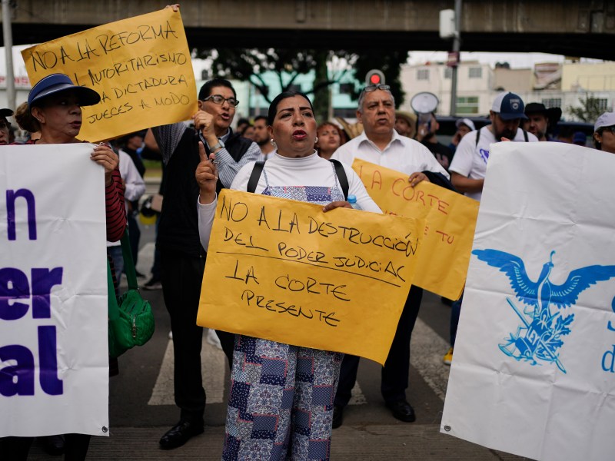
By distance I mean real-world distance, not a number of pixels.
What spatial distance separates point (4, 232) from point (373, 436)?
2.50 meters

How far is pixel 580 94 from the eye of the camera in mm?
47514

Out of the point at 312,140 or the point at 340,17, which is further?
the point at 340,17

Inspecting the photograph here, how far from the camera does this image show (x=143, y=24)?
11.2 ft

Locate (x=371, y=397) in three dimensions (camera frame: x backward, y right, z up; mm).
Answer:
(-4758, 462, -1205)

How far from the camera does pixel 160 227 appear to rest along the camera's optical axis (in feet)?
12.7

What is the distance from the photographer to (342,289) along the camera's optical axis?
283 cm

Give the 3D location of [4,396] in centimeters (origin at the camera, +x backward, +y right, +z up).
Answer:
(-274, -127, -69)

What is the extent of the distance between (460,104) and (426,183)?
234 ft

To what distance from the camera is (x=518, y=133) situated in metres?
5.04

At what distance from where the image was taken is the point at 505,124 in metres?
4.77

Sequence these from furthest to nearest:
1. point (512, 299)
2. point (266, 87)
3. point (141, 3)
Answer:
point (266, 87) > point (141, 3) > point (512, 299)

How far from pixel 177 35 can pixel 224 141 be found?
2.29 ft

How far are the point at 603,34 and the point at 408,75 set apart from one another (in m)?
56.3

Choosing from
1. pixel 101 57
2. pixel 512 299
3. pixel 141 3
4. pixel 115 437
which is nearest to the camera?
pixel 512 299

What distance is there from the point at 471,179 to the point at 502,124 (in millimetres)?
449

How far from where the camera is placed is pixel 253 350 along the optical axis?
280 cm

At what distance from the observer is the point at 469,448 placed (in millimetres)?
3968

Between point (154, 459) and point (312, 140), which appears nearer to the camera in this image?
point (312, 140)

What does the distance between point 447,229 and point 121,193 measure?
2.07 m

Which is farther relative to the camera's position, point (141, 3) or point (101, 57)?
point (141, 3)

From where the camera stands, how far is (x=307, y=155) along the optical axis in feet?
9.70

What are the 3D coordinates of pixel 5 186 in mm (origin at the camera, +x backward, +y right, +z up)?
(-2743, -1265, 185)
